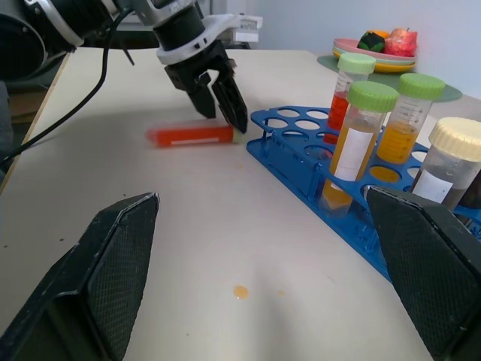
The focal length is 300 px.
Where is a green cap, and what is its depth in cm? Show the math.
Pixel: (368, 95)
Endpoints: (349, 91), (396, 101)
Apparent size = √((396 - 349)² + (101 - 91)²) = 48 px
True size ≈ 3.2 cm
Depth = focal length · true size / apparent size = 300 · 3.2 / 48 = 20.0 cm
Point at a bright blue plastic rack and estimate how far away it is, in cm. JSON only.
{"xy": [293, 150], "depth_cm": 28.1}
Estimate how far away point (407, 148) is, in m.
0.263
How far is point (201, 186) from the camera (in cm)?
29.7
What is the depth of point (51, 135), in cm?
35.6
